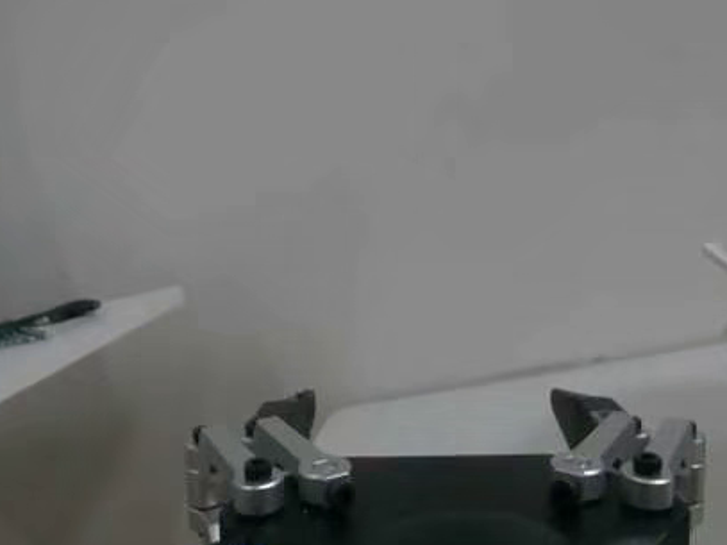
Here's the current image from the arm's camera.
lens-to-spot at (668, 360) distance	638 mm.
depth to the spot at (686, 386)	574 mm.
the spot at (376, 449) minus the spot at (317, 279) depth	-113 mm.
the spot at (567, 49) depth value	603 mm.
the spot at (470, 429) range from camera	607 mm.
